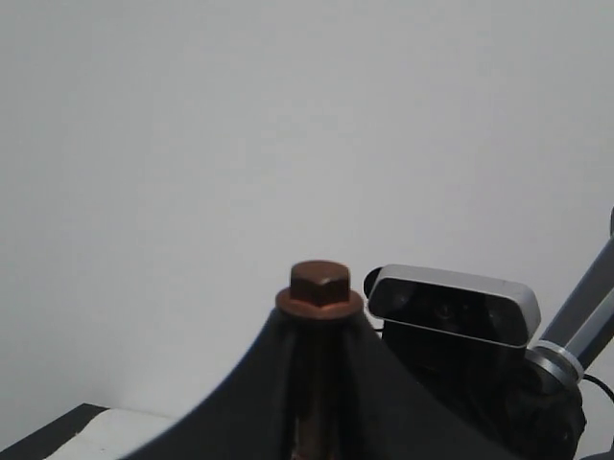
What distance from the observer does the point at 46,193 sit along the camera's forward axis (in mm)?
782

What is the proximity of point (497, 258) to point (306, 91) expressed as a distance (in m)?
0.35

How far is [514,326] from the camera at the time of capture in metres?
0.20

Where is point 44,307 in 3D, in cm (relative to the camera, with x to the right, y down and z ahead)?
(-44.5, 16.6, 80.9)

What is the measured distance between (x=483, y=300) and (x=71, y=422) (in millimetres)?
749

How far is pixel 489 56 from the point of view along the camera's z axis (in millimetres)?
617

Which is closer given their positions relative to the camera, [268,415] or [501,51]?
[268,415]

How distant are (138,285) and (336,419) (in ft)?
2.41

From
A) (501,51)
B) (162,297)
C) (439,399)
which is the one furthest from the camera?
(162,297)

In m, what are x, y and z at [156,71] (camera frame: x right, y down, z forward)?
(-0.230, -0.210, 0.726)

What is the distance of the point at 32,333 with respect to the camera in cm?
81.7

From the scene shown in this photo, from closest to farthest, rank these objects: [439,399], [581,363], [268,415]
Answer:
[268,415], [439,399], [581,363]

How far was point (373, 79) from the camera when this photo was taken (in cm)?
65.6

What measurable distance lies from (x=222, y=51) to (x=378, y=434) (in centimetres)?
70.1

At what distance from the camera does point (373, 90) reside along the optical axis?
65.8 cm

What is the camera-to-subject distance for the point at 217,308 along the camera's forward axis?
760 mm

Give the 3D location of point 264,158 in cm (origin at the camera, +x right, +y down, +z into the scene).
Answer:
(-6.5, -7.6, 70.8)

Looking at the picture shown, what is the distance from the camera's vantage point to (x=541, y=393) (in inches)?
11.07

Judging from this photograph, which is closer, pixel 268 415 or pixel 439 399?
pixel 268 415

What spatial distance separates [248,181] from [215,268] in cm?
15.2

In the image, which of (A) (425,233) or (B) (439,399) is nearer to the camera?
(B) (439,399)

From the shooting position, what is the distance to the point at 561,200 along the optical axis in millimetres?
626

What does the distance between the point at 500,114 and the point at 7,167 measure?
766 mm
